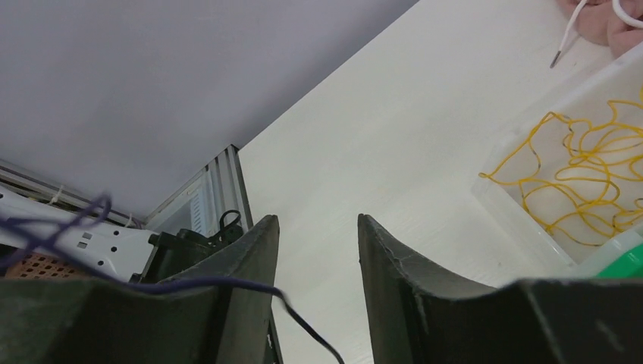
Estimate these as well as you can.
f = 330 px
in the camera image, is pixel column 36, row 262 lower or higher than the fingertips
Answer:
lower
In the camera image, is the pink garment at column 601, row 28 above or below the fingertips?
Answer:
above
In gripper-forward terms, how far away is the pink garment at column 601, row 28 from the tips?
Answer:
~9.9 inches
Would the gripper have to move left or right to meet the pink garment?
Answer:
right
